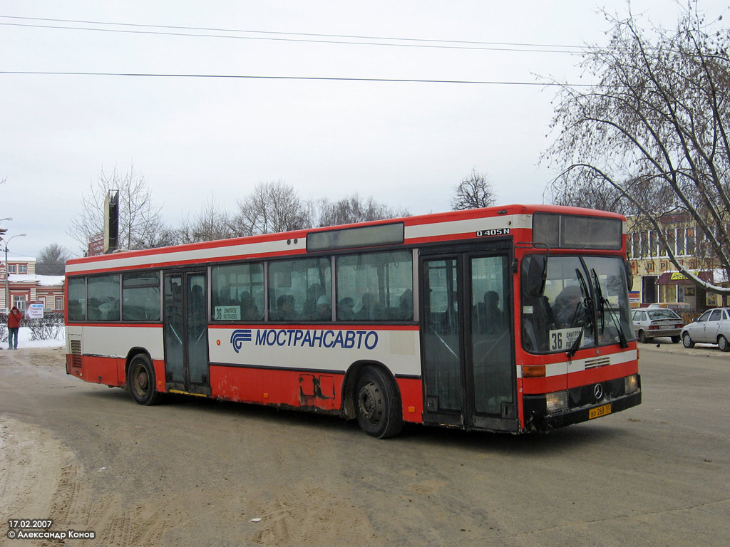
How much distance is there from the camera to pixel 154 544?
5113 millimetres

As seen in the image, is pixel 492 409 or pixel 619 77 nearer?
pixel 492 409

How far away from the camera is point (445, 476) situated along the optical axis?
6750 millimetres

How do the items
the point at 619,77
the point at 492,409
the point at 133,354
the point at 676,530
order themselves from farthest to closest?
the point at 619,77 → the point at 133,354 → the point at 492,409 → the point at 676,530

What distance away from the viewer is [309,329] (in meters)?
9.66

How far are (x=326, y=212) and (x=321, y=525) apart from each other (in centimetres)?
6981

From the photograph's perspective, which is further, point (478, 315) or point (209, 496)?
point (478, 315)

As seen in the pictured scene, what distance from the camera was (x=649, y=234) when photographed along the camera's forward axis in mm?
30219

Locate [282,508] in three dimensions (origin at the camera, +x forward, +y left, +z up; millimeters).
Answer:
(5844, 717, -2051)

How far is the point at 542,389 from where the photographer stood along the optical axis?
7.19m

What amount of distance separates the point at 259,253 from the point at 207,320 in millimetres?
1801

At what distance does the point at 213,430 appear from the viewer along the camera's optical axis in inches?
388

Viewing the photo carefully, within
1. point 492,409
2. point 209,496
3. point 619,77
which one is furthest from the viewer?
point 619,77

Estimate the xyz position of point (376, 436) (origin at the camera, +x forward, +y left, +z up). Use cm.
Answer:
(877, -14, -213)

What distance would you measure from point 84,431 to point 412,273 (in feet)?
18.3

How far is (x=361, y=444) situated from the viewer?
335 inches

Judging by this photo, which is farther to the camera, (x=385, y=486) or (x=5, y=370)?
(x=5, y=370)

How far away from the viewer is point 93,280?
46.3 feet

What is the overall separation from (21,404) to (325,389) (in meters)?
7.21

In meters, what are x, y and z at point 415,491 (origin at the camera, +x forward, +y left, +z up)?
(6.24, -0.47, -2.02)

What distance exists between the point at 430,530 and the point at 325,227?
5293mm

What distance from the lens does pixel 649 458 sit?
7188 millimetres

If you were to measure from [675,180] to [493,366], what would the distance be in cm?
2196
